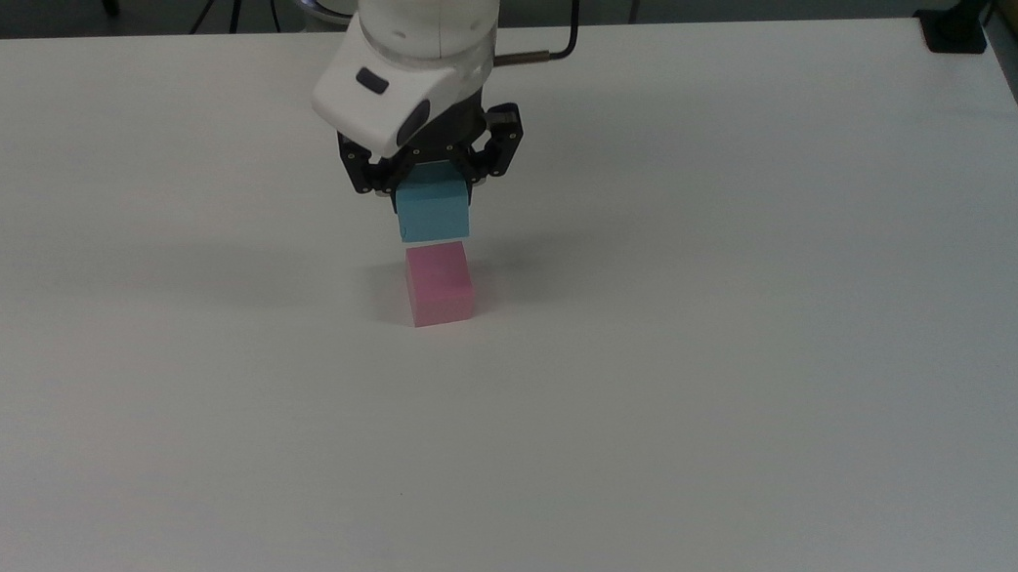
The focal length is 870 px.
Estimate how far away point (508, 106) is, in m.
0.66
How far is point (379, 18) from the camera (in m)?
0.51
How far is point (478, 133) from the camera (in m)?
0.65
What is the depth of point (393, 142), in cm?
53.3
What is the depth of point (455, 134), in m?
0.61
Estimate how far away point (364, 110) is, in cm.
52.9
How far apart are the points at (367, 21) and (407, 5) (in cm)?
4.4
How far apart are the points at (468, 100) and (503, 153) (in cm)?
10.1
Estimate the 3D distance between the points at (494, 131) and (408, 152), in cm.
6.9
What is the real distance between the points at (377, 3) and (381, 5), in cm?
0.4
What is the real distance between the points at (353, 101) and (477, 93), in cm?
9.8
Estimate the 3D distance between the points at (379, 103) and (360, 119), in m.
0.01
